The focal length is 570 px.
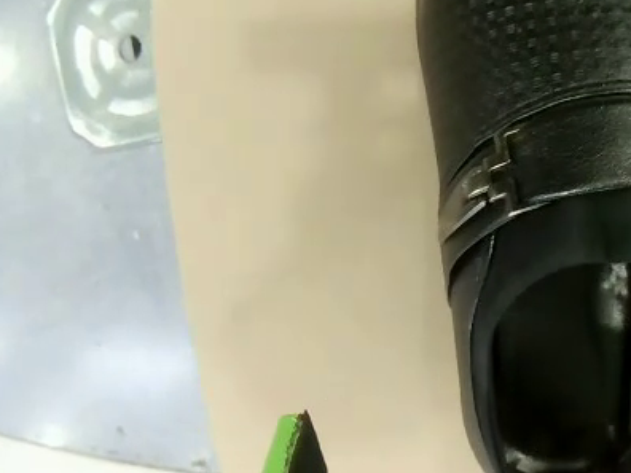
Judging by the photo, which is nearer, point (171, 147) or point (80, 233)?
point (171, 147)

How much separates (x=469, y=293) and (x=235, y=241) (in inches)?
4.55

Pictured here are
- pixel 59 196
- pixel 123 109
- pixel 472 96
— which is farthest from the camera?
pixel 59 196

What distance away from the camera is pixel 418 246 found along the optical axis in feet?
0.721

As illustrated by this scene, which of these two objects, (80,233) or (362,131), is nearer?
(362,131)

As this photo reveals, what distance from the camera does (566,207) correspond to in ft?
0.397

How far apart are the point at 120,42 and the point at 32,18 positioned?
61.8 cm

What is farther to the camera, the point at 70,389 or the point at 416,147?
the point at 70,389

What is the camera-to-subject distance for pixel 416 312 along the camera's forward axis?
0.751 feet

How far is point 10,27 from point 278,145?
128.0 centimetres

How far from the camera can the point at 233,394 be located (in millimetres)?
263

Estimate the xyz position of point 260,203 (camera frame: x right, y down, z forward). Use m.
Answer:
(-0.022, -0.013, 0.228)

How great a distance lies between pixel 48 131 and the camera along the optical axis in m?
1.248

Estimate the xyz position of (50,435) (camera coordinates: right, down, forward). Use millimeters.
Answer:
(-850, 602, 1610)

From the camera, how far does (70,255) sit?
1.356 metres

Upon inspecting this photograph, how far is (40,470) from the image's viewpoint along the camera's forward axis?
165.4cm

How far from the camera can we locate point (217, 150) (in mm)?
224

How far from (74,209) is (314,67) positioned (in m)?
1.246

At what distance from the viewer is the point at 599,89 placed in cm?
12.4

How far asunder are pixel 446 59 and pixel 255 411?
18.2cm

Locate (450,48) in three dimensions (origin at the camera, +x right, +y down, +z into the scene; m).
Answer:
(0.039, -0.057, 0.162)

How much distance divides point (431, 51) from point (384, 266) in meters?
0.088

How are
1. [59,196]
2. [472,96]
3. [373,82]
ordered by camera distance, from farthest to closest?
[59,196] > [373,82] > [472,96]
